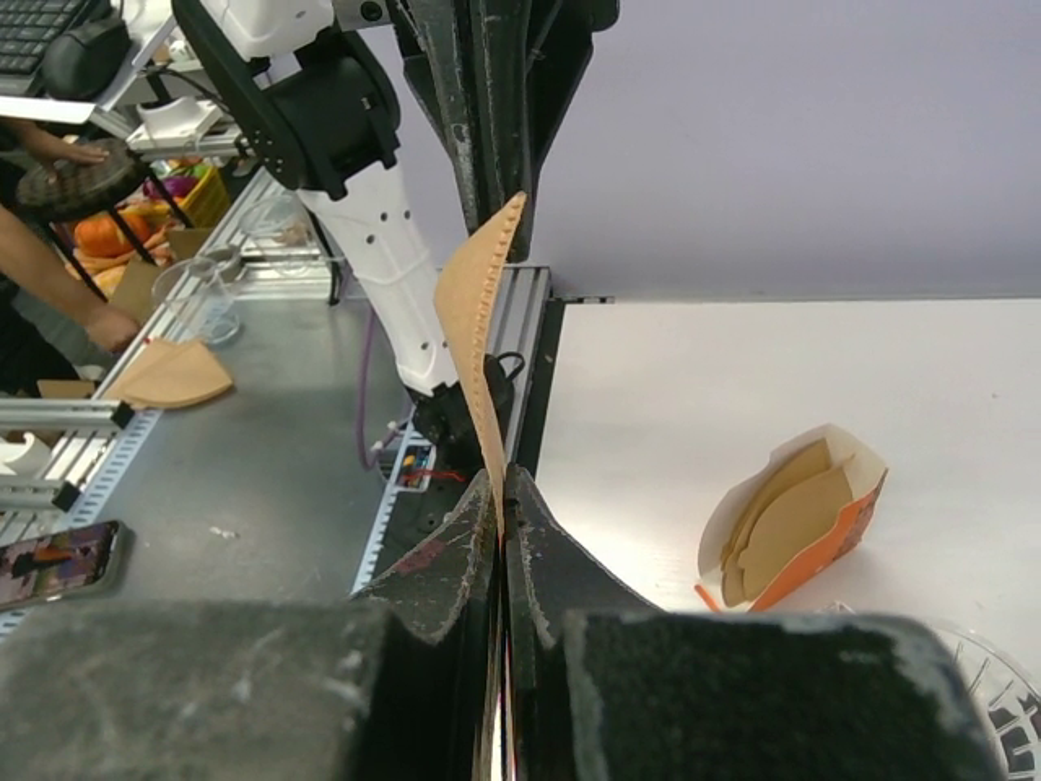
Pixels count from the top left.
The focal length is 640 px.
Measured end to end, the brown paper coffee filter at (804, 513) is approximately 11.2 cm.
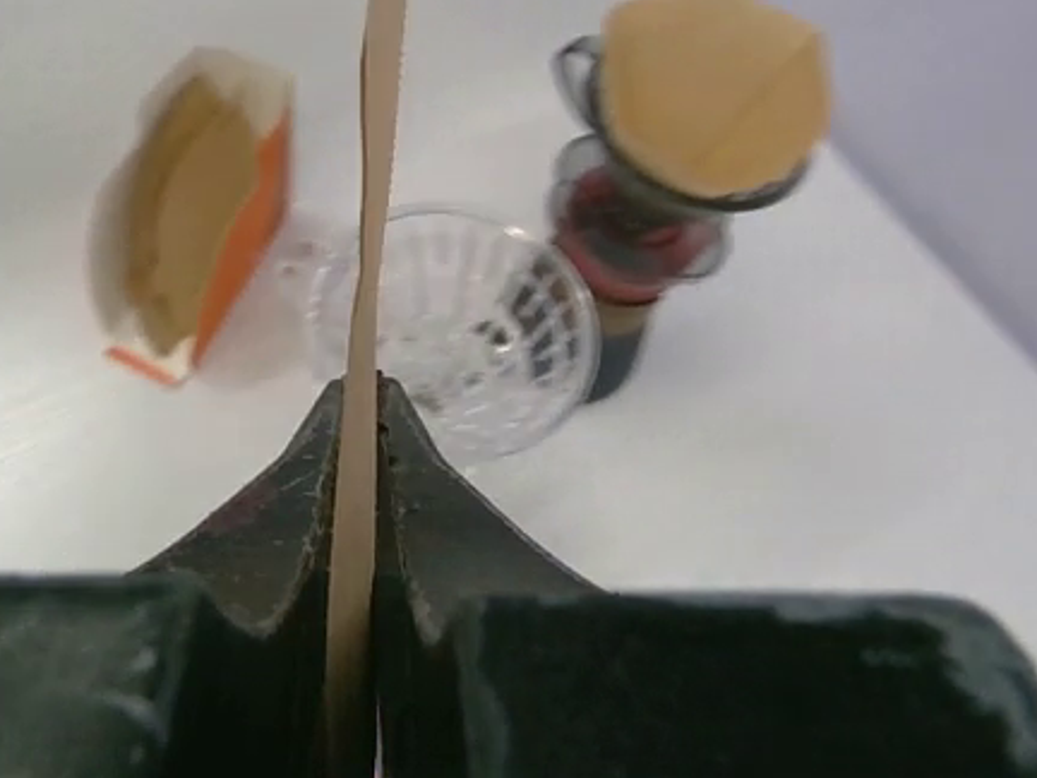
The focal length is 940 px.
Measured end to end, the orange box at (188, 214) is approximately 18.8 cm.
